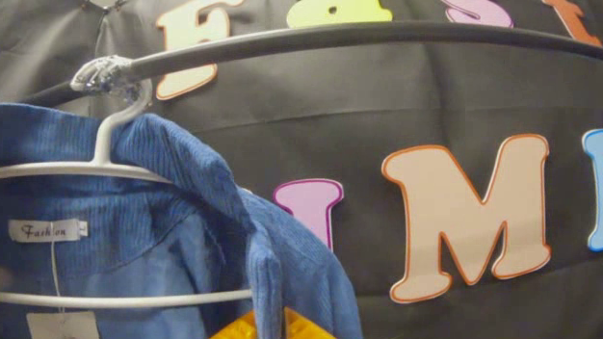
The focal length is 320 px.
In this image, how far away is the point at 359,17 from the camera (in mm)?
608

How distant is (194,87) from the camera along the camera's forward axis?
2.040 feet

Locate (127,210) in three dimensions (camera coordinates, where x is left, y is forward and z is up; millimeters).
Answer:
(115, 179, -30)

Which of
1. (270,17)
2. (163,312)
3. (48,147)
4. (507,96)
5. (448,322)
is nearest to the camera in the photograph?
(48,147)

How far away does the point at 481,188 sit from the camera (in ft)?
1.556

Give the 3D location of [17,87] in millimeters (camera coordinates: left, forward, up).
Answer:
(718, 511, 260)

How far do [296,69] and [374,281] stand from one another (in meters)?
0.470

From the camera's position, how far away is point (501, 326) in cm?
43.1

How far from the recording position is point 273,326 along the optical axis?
10.9cm

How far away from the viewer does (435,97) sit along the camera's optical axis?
1.717 ft

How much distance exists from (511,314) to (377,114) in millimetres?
516

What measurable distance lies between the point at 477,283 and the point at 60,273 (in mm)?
594

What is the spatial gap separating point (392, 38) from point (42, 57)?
0.854m

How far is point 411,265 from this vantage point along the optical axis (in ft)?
1.560

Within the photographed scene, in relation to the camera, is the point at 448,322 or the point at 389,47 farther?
the point at 389,47

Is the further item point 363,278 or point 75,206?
point 363,278

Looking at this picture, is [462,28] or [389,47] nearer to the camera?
[462,28]

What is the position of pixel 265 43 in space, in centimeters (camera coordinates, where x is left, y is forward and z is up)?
(2.2, 18.5, 9.3)

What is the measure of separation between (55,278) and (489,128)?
64.3 cm

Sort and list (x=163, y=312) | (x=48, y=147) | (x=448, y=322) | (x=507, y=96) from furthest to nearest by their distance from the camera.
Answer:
(x=507, y=96) > (x=448, y=322) > (x=163, y=312) > (x=48, y=147)

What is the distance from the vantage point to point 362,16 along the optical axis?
1.992 ft

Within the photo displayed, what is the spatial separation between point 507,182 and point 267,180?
1.448 feet

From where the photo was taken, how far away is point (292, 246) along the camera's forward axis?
0.212 metres
